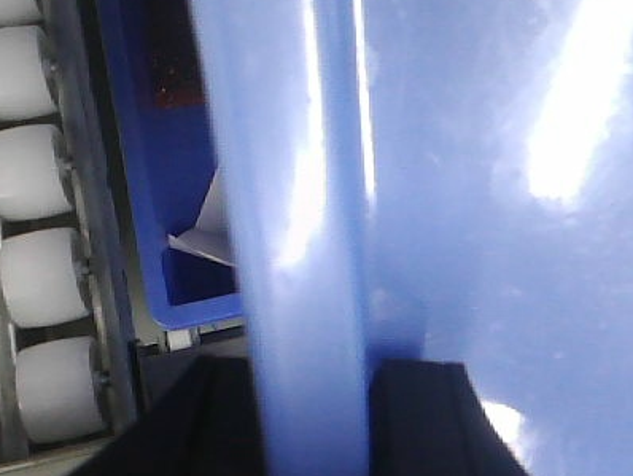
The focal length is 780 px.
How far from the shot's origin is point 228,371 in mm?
103

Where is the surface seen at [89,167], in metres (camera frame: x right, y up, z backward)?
(-0.081, 0.025, -0.280)

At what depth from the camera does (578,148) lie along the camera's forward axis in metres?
0.125

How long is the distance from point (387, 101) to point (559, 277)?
0.043m

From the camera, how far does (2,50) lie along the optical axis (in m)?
0.274

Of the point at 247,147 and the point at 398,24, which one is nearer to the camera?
the point at 247,147

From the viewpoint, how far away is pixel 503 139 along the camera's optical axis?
0.122 meters

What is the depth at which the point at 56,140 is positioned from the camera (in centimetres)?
27.3

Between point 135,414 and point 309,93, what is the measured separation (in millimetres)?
197

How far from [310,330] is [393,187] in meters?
0.040

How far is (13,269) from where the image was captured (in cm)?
25.9

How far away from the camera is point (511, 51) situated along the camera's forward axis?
0.390 feet

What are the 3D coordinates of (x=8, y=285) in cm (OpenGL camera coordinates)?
(-10.1, -1.6, -25.8)

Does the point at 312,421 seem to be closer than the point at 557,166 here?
Yes

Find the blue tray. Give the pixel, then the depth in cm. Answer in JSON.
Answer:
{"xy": [617, 300], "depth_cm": 13.5}

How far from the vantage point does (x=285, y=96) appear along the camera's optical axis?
8.0 cm

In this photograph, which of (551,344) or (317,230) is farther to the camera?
(551,344)

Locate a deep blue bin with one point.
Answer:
(132, 139)
